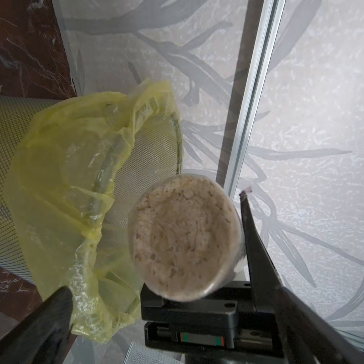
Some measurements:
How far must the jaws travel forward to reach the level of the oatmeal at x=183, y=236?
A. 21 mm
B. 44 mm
A
